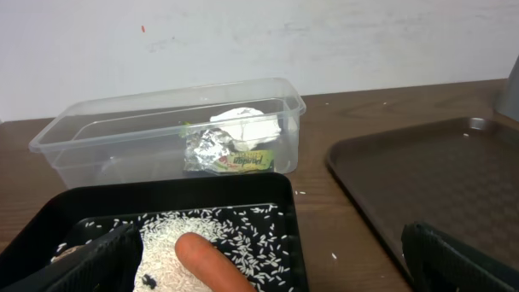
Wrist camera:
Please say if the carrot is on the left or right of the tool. Left
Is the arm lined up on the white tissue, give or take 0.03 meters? Nope
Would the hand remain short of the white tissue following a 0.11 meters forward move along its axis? Yep
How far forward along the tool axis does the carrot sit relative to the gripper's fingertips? 0.095 meters
